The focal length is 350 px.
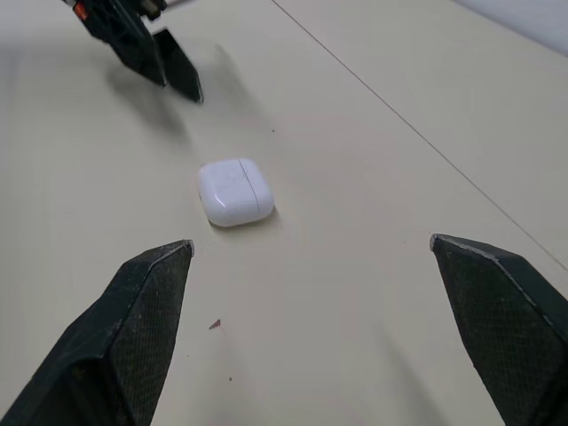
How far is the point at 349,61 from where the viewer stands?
0.441m

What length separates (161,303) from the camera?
0.244ft

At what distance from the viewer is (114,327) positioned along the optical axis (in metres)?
0.060

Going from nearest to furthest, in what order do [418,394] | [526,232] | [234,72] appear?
1. [418,394]
2. [526,232]
3. [234,72]

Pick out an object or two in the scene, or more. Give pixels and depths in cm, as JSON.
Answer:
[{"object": "case", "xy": [234, 191], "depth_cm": 22.6}]

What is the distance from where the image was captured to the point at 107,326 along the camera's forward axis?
0.061 meters

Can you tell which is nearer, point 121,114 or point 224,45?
point 121,114

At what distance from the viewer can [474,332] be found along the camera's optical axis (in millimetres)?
81

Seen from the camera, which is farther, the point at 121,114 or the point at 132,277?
the point at 121,114

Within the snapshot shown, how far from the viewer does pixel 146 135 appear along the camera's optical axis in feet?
0.958

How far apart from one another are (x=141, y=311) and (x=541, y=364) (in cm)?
7.3

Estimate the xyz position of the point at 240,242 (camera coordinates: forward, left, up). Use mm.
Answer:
(232, 31, -18)

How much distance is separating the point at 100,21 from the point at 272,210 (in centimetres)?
19.6

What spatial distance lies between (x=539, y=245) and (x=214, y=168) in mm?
251

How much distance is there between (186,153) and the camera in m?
0.282

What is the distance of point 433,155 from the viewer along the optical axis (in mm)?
327

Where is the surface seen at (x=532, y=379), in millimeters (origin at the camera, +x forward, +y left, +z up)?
(62, -45, -30)

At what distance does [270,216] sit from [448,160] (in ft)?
0.618
